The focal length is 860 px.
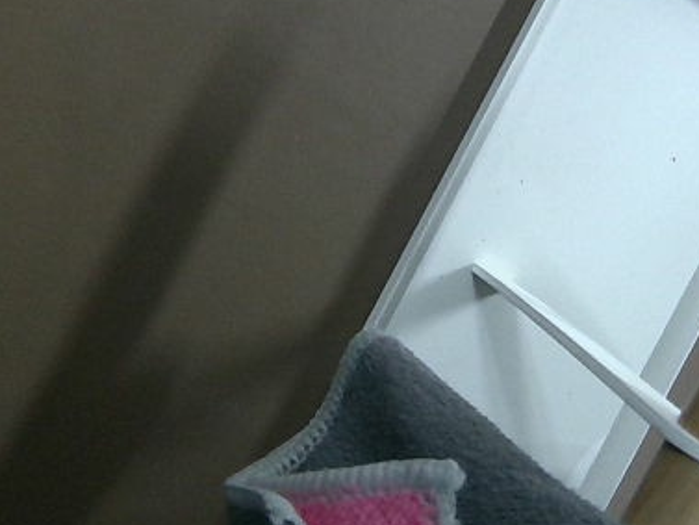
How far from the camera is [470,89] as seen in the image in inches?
10.58

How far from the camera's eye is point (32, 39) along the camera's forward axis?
247mm

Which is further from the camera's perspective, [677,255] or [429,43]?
[677,255]

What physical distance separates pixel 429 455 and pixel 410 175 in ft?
0.386

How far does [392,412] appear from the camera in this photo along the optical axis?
0.611 feet

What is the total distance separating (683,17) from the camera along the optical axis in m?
0.274

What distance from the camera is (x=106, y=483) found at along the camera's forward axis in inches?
10.89

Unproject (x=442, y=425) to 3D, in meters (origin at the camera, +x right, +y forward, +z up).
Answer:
(0.019, 0.178, -0.033)

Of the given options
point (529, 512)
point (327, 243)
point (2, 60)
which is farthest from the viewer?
point (327, 243)

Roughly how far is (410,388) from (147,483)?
0.124 meters

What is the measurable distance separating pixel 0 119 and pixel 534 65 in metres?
0.158

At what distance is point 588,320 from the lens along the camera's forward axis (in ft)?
0.954

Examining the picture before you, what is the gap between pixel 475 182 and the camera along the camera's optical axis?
10.79 inches

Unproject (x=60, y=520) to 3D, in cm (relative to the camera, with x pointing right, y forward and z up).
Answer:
(-8.7, 27.7, -7.8)

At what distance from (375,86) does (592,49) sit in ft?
0.239

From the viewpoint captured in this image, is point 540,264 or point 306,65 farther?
point 540,264

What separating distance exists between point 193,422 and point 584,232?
140 mm

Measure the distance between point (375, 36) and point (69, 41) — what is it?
8.7 centimetres

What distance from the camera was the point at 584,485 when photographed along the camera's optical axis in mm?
304

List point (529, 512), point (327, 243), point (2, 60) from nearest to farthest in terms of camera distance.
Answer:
point (529, 512), point (2, 60), point (327, 243)

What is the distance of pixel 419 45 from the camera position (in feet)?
0.864

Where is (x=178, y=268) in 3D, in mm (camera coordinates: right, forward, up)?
(-51, 266, -1)

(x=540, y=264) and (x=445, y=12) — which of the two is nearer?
(x=445, y=12)
